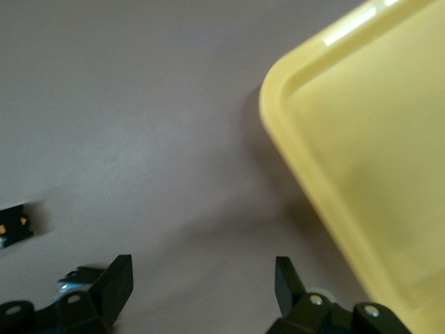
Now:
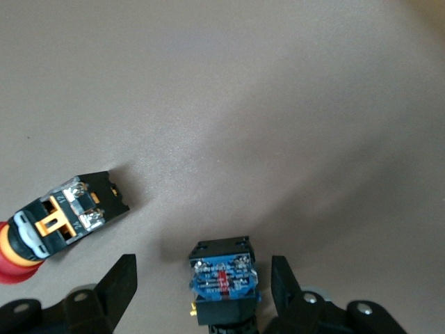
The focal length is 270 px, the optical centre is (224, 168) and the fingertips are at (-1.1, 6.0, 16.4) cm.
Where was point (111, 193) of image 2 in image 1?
[20, 223]
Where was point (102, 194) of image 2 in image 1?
[10, 225]
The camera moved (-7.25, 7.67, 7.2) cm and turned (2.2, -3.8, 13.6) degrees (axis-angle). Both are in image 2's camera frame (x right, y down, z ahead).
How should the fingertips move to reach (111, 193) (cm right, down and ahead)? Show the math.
Match in image 1: (20, 223)
Lens distortion: small
With the camera's turn undone = (20, 223) rotated by (-2.2, 3.8, -13.6) degrees = (63, 274)
Shift in y = 274 − 193 = 81 px
Pixels from centre = 274 − 168 = 106 px
Depth = (focal length × move down − pixels from centre × move ahead) ÷ shift = (270 × 7.67 − 106 × 7.2) ÷ 81 = (2070.9 − 763.2) ÷ 81 = 1307.7 ÷ 81 = 16.1 cm
Right of the camera = (x − centre x) × depth ÷ focal length = (111 − 224) × 16.1 ÷ 270 = -6.7 cm
Down from the camera = (y − centre y) × depth ÷ focal length = (193 − 168) × 16.1 ÷ 270 = 1.5 cm
Offset = (right, down, depth) − fingertips = (-6.7, 1.5, 16.1) − (-1.1, 6.0, 16.4) = (-5.6, -4.5, -0.3) cm
Between the fingers? no
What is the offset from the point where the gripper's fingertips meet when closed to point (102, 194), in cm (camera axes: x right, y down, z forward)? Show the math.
Match in image 1: (10, 225)
Lens distortion: small
With the camera's turn undone = (10, 225) rotated by (-2.2, 3.8, -13.6) degrees = (55, 278)
Shift in y = 278 − 194 = 84 px
Pixels from centre = 278 − 168 = 110 px
Depth = (focal length × move down − pixels from centre × move ahead) ÷ shift = (270 × 7.67 − 110 × 7.2) ÷ 84 = (2070.9 − 792) ÷ 84 = 1278.9 ÷ 84 = 15.2 cm
Right of the camera = (x − centre x) × depth ÷ focal length = (102 − 224) × 15.2 ÷ 270 = -6.9 cm
Down from the camera = (y − centre y) × depth ÷ focal length = (194 − 168) × 15.2 ÷ 270 = 1.5 cm
Offset = (right, down, depth) − fingertips = (-6.9, 1.5, 15.2) − (-1.1, 6.0, 16.4) = (-5.8, -4.5, -1.2) cm
Between the fingers? no
